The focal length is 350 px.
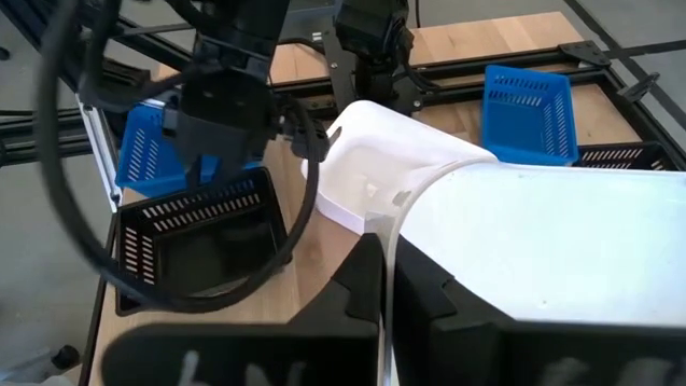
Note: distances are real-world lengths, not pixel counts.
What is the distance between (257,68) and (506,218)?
19.5 cm

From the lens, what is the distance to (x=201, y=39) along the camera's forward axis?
0.233 meters

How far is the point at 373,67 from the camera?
475 mm

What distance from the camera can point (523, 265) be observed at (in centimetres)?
14.0

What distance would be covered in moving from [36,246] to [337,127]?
1.398m

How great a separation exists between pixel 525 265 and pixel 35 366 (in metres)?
1.439

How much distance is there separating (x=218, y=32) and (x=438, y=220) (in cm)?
19.6

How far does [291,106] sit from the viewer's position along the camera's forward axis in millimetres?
281

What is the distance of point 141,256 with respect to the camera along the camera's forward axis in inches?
15.13

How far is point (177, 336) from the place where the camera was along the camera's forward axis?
0.033m

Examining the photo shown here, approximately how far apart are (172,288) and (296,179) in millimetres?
197

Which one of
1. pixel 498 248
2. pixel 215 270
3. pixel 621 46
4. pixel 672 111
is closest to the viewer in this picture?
pixel 498 248

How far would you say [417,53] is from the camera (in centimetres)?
59.4

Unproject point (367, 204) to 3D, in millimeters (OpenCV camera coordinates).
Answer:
(32, 14, 441)

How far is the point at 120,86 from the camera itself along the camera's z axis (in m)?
0.230

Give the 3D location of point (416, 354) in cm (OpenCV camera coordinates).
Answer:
(1.4, 3.1, 6.7)

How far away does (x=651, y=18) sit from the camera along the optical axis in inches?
67.66

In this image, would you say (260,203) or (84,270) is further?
(84,270)

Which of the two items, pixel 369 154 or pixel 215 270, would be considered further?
pixel 369 154

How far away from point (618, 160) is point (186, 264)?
1.807 feet

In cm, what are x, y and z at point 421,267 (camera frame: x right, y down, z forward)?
(1.8, 1.7, 7.9)

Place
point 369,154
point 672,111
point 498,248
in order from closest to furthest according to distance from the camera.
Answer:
point 498,248 < point 369,154 < point 672,111

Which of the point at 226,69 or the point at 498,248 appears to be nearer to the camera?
the point at 498,248
